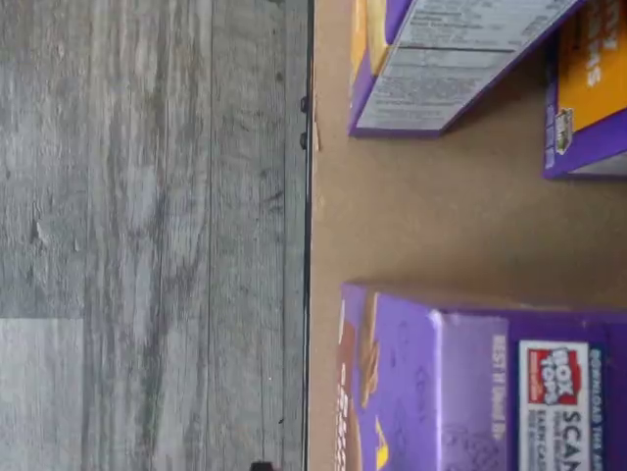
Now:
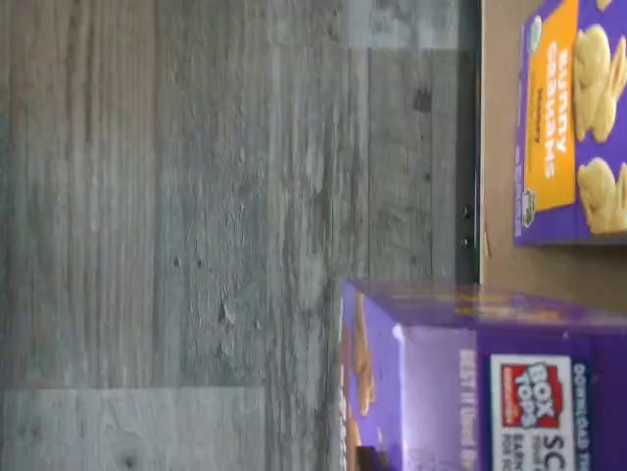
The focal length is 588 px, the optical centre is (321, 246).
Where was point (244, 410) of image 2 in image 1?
[59, 345]
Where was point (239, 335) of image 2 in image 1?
[54, 257]
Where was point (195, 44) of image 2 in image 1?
out of view
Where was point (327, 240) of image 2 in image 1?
[161, 149]
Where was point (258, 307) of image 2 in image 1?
[77, 225]
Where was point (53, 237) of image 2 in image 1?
out of view
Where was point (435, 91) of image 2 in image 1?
out of view
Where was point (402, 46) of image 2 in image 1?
out of view
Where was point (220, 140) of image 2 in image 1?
[36, 32]
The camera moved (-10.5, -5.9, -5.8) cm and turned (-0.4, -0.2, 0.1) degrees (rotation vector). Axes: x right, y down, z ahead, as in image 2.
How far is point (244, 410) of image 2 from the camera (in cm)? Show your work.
In image 1: (59, 345)
Lens distortion: small
With the camera's turn undone = (59, 345) rotated by (0.4, 0.2, -0.1) degrees = (62, 341)
Shift in x = 62 − 244 = -182 px
Pixels from centre = 62 − 321 = -259 px
Depth = (focal length × move right − pixels from centre × move ahead) ÷ shift = (588 × (-10.5) − (-259) × (-5.8)) ÷ (-182) = (-6174 − 1502.2) ÷ (-182) = -7676.2 ÷ (-182) = 42.2 cm
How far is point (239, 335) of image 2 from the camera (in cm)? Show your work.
In image 1: (54, 257)
Lens distortion: small
With the camera's turn undone = (54, 257) rotated by (0.4, 0.2, -0.1) degrees = (57, 253)
Shift in x = 57 − 239 = -182 px
Pixels from centre = 57 − 321 = -264 px
Depth = (focal length × move right − pixels from centre × move ahead) ÷ shift = (588 × (-10.5) − (-264) × (-5.8)) ÷ (-182) = (-6174 − 1531.2) ÷ (-182) = -7705.2 ÷ (-182) = 42.3 cm
